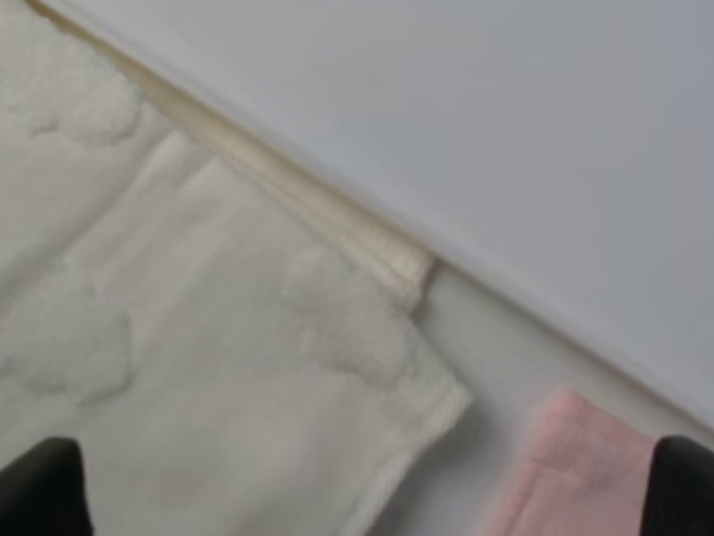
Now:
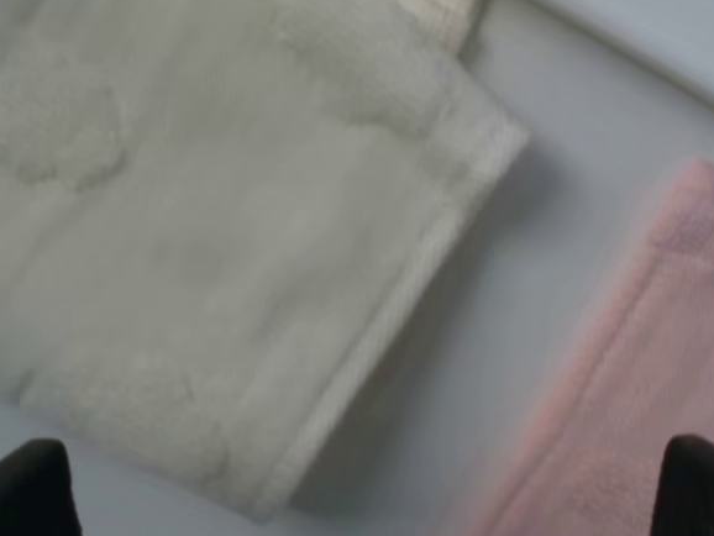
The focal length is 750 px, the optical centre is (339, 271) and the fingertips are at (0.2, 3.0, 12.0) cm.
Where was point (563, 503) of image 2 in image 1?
out of view
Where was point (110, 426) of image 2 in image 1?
out of view
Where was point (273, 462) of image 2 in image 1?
out of view
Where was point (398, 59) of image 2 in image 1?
[377, 326]
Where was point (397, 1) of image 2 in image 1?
[373, 273]
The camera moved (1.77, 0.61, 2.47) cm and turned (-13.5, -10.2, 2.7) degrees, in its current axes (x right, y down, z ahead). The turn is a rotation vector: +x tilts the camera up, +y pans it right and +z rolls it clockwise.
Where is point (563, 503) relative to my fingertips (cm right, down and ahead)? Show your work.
Match in image 1: out of view, so can't triangulate
Estimated depth: about 17.7 cm
Right of the camera = (x - centre x) * depth / focal length = (563 - 339) * 17.7 / 750 = 5.3 cm
Down from the camera = (y - centre y) * depth / focal length = (503 - 271) * 17.7 / 750 = 5.5 cm
Offset = (right, down, depth) - fingertips = (5.3, 5.5, 17.7) - (0.2, 3.0, 12.0) = (5.1, 2.5, 5.7) cm
Between the fingers? no
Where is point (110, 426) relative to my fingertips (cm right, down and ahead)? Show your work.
Match in image 1: out of view, so can't triangulate
Estimated depth: about 16.8 cm
Right of the camera = (x - centre x) * depth / focal length = (110 - 339) * 16.8 / 750 = -5.1 cm
Down from the camera = (y - centre y) * depth / focal length = (426 - 271) * 16.8 / 750 = 3.5 cm
Offset = (right, down, depth) - fingertips = (-5.1, 3.5, 16.8) - (0.2, 3.0, 12.0) = (-5.3, 0.5, 4.8) cm
Between the fingers? no
